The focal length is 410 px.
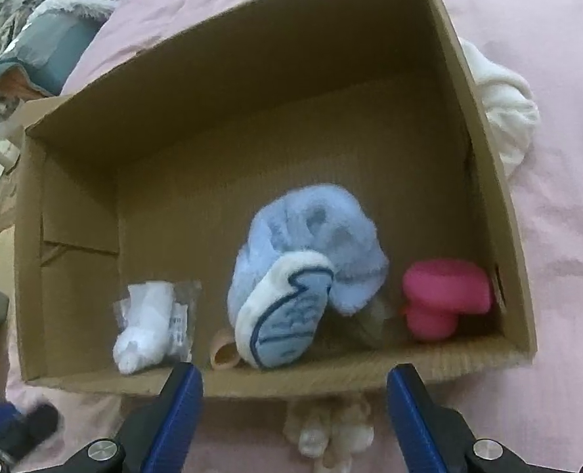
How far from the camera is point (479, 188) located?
16.8cm

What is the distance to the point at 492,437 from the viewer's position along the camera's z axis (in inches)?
6.16

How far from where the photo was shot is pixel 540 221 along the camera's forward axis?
0.699 feet

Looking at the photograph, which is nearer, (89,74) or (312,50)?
(312,50)

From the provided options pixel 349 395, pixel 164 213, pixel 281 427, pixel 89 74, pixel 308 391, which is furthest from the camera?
pixel 89 74

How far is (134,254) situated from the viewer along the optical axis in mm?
314

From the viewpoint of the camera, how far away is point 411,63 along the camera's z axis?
0.778 feet

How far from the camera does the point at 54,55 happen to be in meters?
0.522

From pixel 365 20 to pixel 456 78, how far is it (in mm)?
76

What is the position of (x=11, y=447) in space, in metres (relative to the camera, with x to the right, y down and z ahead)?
(-0.120, 0.086, 0.123)

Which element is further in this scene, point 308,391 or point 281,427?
point 281,427

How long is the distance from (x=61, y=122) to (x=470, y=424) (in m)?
0.314

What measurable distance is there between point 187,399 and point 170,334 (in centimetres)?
17.8

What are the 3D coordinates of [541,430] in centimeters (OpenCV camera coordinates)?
(11.7, 8.8, 14.6)

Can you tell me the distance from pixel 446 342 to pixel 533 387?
2.06 inches

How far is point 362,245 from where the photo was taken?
0.632 ft

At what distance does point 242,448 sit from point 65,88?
1.843ft

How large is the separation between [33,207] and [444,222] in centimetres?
27.3

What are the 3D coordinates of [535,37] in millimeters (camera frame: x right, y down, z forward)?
(214, -183, 281)

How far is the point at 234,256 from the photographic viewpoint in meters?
0.275

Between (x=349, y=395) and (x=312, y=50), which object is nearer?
(x=349, y=395)

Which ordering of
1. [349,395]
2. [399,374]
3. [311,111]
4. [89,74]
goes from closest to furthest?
[399,374]
[349,395]
[311,111]
[89,74]

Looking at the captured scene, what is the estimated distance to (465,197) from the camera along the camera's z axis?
8.71 inches
